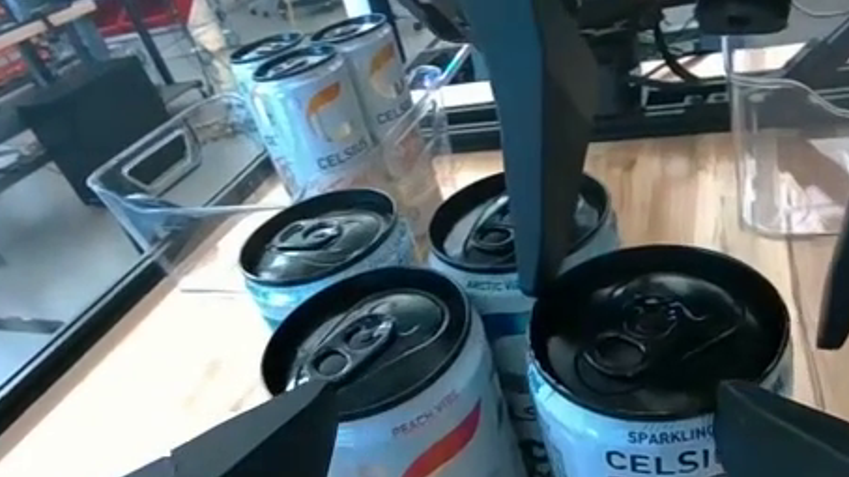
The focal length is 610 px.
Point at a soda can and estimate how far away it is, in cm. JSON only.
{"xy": [337, 234], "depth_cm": 19.2}
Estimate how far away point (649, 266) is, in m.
0.142
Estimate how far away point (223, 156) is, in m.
0.606
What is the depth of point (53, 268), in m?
2.704
